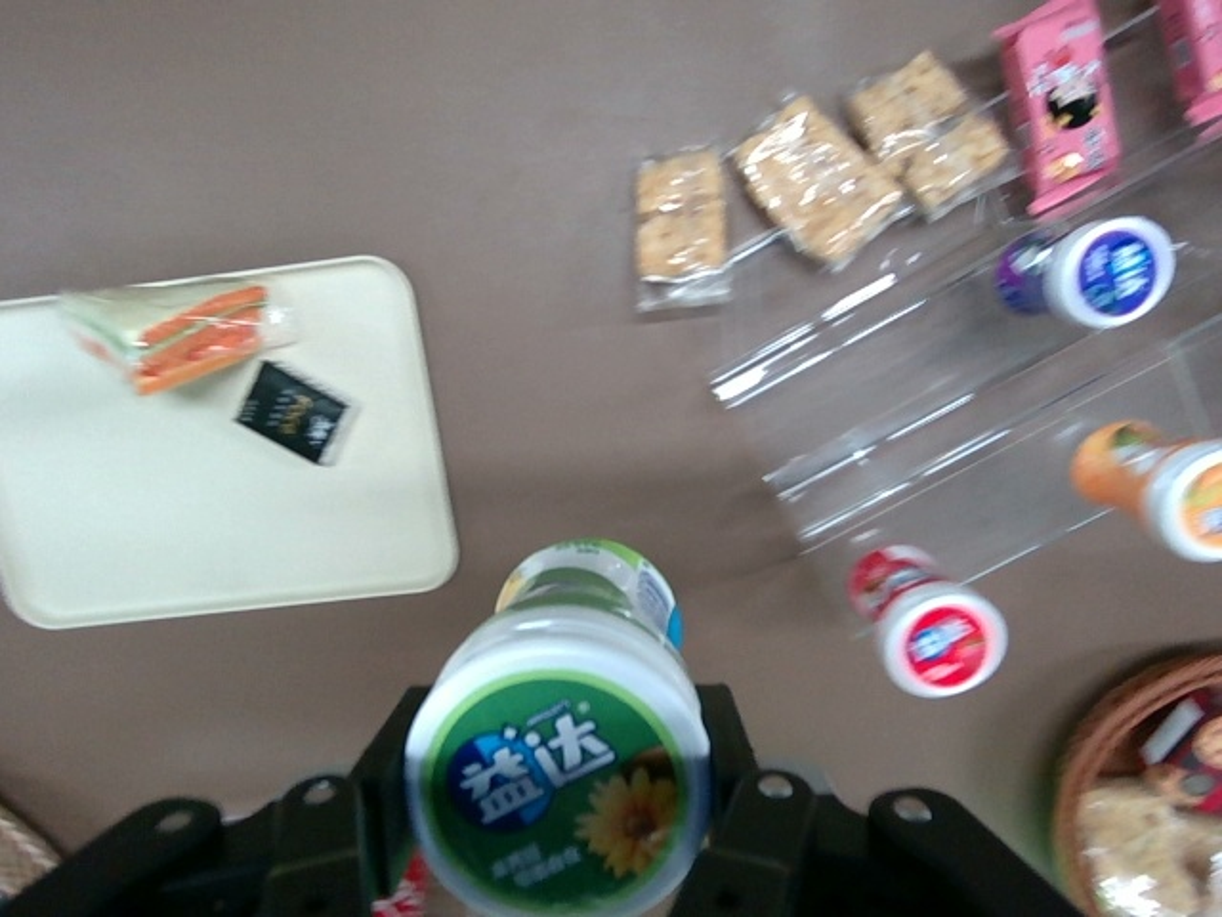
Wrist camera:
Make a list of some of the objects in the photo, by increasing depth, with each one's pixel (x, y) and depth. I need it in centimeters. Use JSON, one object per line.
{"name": "orange bottle with white lid", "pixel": [1173, 488], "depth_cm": 34.3}
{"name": "red bottle with white lid", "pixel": [936, 637], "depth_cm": 35.8}
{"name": "blue bottle with white lid", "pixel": [1108, 274], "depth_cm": 37.9}
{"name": "pink snack package", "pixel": [1053, 60], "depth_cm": 45.1}
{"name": "clear wrapped cracker", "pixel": [919, 123], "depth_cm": 48.8}
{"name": "wrapped sandwich", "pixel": [167, 337], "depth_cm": 49.0}
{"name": "clear wrapped cracker", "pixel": [829, 197], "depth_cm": 49.7}
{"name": "clear wrapped cracker", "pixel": [682, 256], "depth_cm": 50.0}
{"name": "brown wicker basket", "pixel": [1108, 740], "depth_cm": 57.9}
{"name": "clear wrapped cracker", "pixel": [1146, 856], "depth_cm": 59.5}
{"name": "white rectangular tray", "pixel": [117, 505], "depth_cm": 59.6}

